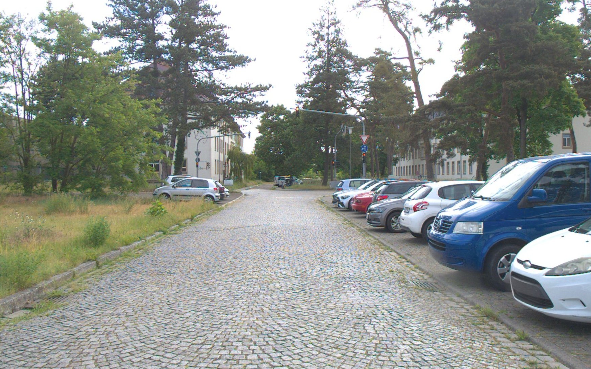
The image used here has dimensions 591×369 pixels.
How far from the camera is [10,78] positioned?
28.7m

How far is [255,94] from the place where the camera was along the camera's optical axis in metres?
53.3

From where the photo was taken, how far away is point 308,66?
73420 millimetres

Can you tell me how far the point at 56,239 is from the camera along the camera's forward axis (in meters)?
11.1

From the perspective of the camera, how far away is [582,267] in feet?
18.8

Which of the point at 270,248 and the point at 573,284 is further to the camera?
the point at 270,248

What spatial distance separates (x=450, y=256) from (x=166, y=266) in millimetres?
4928

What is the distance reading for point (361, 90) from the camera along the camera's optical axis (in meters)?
69.4

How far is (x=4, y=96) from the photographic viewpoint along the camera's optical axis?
26744 millimetres

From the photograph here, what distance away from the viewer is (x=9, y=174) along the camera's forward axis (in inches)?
1237

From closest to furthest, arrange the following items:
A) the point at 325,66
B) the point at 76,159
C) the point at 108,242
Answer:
the point at 108,242, the point at 76,159, the point at 325,66

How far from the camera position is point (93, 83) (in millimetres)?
30658

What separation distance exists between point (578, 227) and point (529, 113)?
38628 mm

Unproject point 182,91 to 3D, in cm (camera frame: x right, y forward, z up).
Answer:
(-1118, 5395, 878)

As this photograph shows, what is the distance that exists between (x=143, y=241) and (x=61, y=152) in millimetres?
18301

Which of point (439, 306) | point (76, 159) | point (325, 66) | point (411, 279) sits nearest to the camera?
point (439, 306)

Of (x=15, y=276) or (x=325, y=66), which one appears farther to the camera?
(x=325, y=66)

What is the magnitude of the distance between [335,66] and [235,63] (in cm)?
2775

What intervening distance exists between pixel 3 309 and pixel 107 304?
1203mm

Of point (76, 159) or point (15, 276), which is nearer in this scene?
point (15, 276)

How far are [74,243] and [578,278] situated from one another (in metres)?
9.21

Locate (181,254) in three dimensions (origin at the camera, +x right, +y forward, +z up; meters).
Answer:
(-2.37, 11.33, -1.38)

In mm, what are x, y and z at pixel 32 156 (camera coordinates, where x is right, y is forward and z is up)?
(-15660, 32442, 1590)
